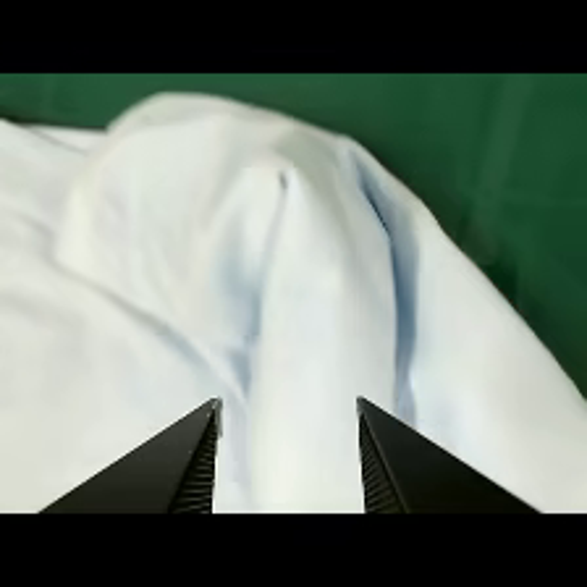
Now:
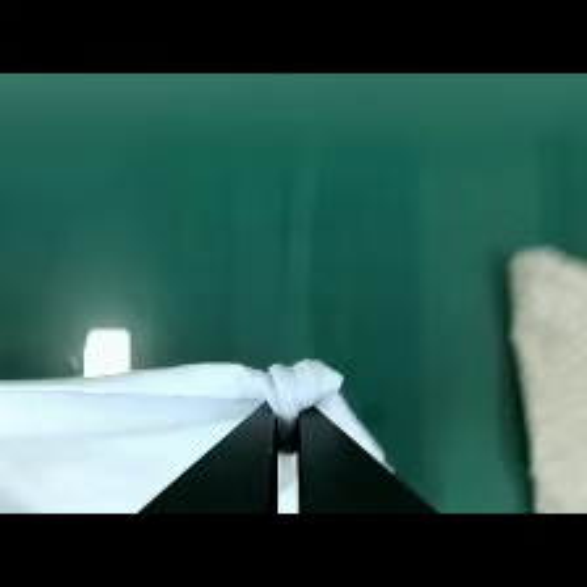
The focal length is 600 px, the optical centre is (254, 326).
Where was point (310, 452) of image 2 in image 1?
on the gripper
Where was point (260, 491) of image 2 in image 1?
on the gripper
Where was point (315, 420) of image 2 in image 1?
on the gripper
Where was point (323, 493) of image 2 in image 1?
on the gripper
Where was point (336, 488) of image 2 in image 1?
on the gripper
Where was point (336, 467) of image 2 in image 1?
on the gripper
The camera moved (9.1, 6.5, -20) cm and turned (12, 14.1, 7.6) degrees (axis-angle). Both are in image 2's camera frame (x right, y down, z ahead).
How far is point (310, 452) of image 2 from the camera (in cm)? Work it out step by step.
In image 1: it moves with the camera, so can't triangulate
Depth ≈ 13.2 cm
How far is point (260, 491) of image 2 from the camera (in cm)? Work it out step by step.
In image 1: it moves with the camera, so can't triangulate
Depth ≈ 11.3 cm
